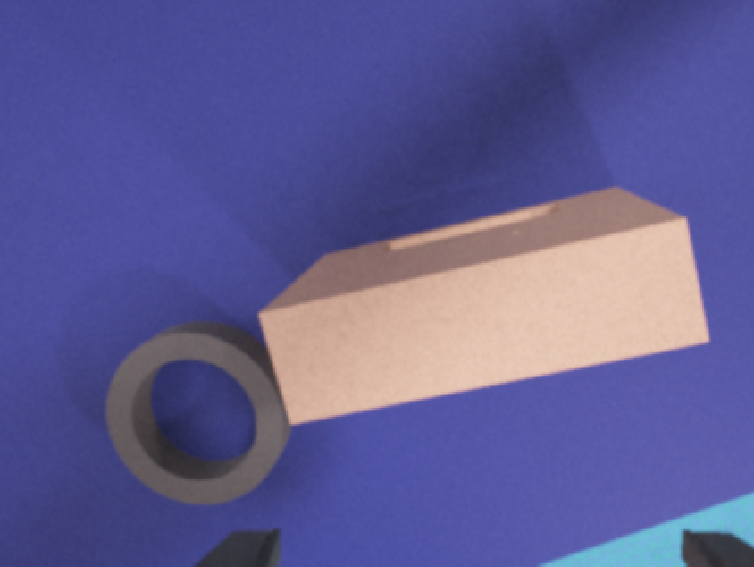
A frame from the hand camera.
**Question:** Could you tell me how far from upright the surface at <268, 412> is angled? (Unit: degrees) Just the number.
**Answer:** 90

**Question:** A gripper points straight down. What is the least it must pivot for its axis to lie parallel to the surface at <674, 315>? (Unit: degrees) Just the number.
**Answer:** 90

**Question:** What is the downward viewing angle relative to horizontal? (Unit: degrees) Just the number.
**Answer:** 74

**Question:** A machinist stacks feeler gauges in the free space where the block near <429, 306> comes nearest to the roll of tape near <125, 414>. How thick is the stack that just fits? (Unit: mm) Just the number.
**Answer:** 46

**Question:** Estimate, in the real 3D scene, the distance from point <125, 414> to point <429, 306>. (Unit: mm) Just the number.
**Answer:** 233

